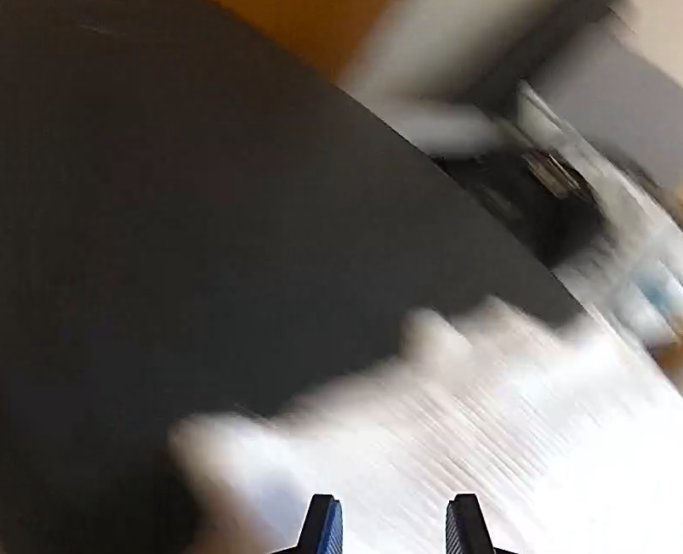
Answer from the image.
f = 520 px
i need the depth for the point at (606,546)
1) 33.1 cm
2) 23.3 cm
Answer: 2) 23.3 cm
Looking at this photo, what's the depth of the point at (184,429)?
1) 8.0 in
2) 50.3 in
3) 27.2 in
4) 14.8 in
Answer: 1) 8.0 in
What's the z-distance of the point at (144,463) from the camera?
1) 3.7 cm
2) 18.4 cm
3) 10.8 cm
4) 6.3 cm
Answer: 2) 18.4 cm
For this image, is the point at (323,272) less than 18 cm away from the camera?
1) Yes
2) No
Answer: 2) No
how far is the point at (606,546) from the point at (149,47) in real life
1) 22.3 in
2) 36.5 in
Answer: 1) 22.3 in
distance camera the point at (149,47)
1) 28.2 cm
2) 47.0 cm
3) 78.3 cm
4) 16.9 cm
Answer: 2) 47.0 cm
